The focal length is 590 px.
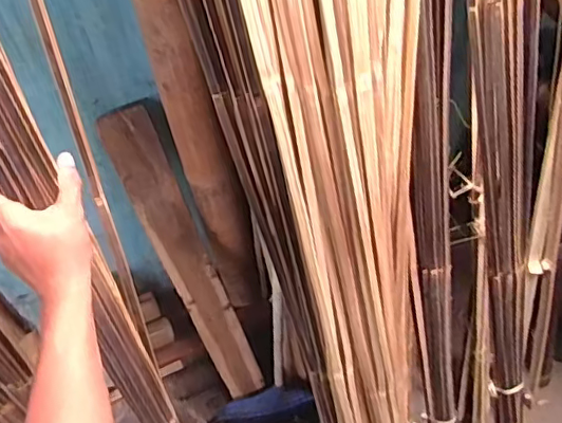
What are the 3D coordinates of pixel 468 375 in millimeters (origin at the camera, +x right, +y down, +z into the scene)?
(461, 404, 1456)

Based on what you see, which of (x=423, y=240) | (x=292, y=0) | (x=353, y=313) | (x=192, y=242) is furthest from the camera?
(x=192, y=242)

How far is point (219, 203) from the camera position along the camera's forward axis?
3.923 feet

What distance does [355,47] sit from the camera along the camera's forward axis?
21.98 inches

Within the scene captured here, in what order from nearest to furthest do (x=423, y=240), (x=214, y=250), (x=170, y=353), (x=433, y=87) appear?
(x=433, y=87) → (x=423, y=240) → (x=214, y=250) → (x=170, y=353)

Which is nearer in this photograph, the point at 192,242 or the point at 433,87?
the point at 433,87

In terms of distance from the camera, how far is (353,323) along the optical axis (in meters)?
0.822

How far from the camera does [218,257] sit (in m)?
1.398

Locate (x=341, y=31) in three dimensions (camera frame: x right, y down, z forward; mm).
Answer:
(55, -164, 541)

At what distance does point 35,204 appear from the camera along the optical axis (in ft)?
1.877

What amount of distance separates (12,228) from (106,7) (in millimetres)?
487

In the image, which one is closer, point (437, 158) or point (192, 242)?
point (437, 158)

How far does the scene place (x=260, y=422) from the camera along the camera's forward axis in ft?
5.249

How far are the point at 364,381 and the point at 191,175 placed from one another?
49.5cm

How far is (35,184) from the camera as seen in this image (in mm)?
564

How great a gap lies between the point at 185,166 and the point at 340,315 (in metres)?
0.462

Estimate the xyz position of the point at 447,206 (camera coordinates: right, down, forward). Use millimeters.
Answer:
(237, -7, 845)

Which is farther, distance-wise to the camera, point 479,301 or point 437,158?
point 479,301

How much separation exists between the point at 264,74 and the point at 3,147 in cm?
24.4

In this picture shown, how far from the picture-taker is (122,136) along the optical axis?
3.458 ft

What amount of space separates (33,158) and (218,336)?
940 millimetres

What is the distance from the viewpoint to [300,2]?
1.708 ft

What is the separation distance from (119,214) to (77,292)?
0.782 metres
